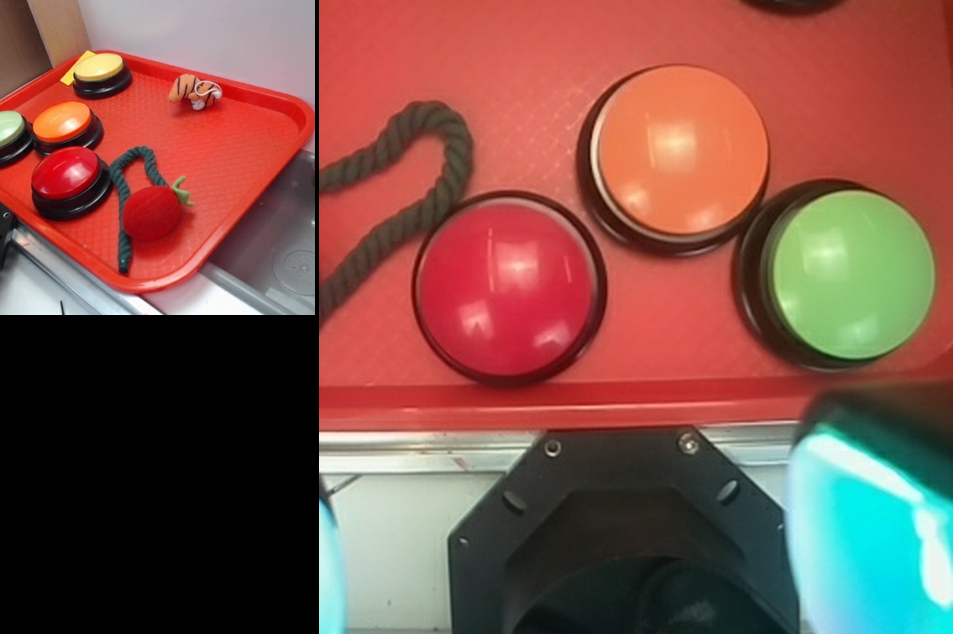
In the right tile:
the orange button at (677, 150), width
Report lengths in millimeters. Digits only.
75
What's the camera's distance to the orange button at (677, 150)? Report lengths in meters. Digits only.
0.256
